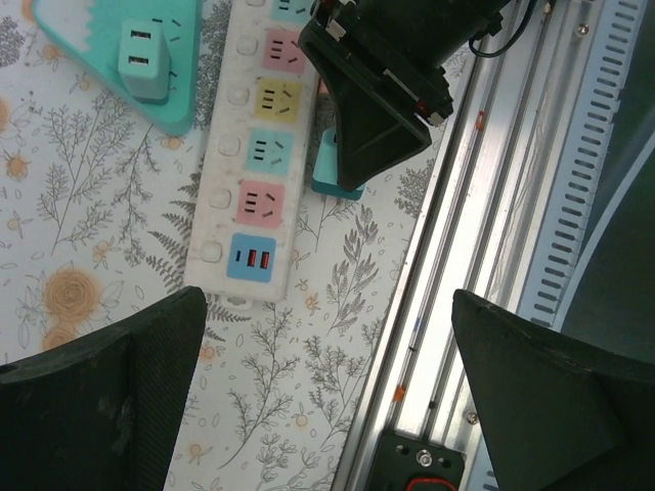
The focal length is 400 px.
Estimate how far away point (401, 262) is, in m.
0.339
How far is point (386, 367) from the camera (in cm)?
33.3
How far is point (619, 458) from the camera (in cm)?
6.3
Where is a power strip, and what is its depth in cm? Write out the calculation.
Pixel: (254, 174)
Opposite edges: (208, 140), (305, 156)
Size in pixels = sqrt((305 - 208)^2 + (156 - 140)^2) = 98 px
Real size: about 7.7 cm
Depth = focal length * real size / size in pixels = 400 * 7.7 / 98 = 31.4 cm
